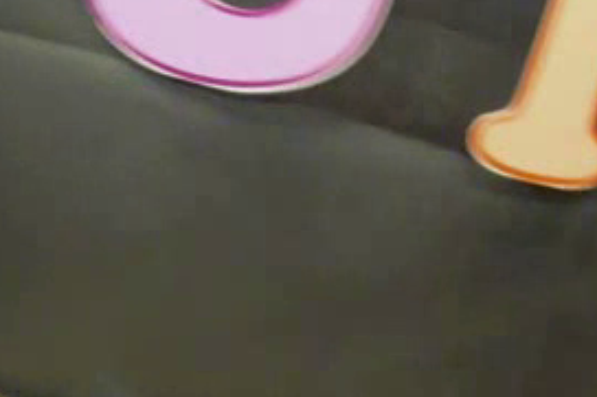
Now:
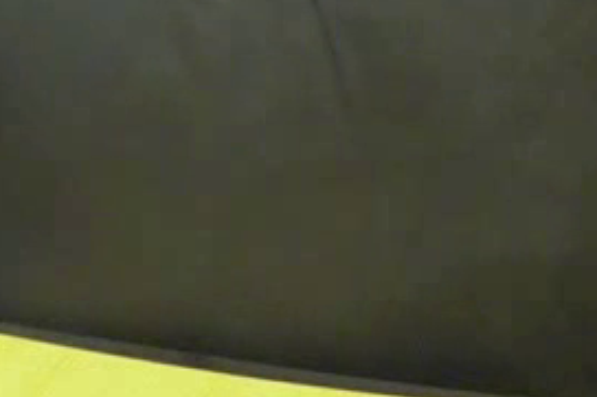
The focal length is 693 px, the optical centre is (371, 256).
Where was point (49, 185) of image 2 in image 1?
[27, 280]
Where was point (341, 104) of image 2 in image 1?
[272, 276]
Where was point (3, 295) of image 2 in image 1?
out of view
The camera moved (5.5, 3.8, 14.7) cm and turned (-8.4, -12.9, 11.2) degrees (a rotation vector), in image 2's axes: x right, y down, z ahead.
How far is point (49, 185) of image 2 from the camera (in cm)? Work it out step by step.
Same point in image 1: (27, 280)
Lens distortion: too large to triangulate
Depth by eye ≈ 42.2 cm
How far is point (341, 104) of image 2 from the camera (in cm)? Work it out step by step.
Same point in image 1: (272, 276)
Lens distortion: too large to triangulate
Depth by eye ≈ 36.6 cm
